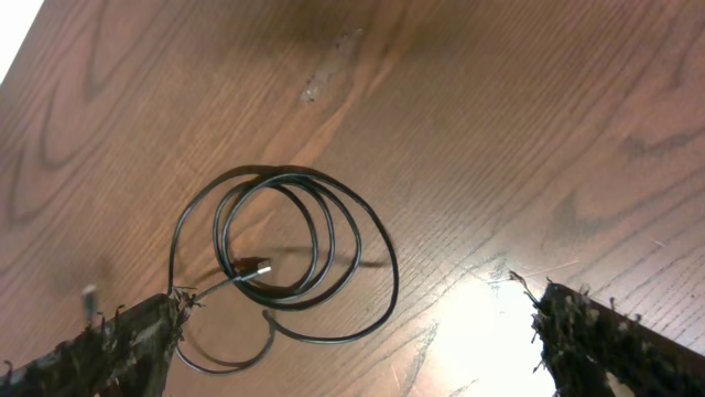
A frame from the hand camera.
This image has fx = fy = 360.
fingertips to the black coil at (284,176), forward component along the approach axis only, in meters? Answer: Approximately 0.243 meters.
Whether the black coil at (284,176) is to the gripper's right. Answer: No.
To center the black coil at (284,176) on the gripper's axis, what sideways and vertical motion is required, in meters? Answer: 0.063 meters to the left, 0.053 meters down.
